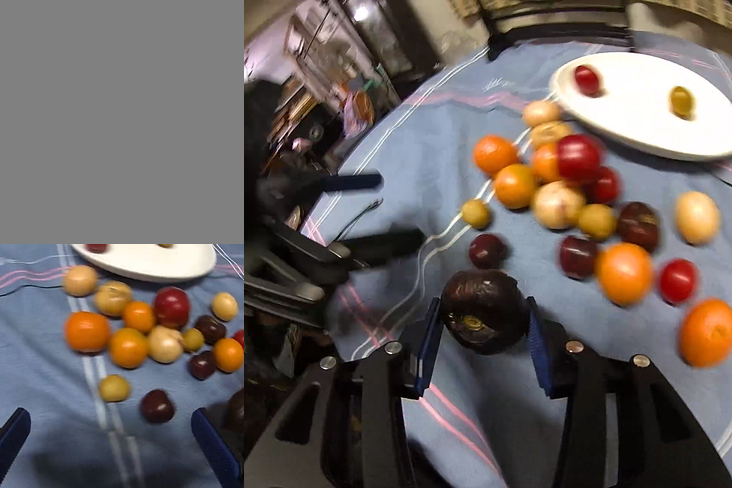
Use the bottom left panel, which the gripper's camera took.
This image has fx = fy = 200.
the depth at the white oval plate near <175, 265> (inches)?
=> 11.1 inches
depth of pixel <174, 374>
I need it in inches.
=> 8.1 inches
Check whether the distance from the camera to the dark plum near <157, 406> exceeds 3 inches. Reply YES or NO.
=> YES
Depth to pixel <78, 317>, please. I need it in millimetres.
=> 180 millimetres
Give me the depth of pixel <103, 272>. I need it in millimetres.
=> 261 millimetres
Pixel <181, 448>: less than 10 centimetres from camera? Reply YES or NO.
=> NO
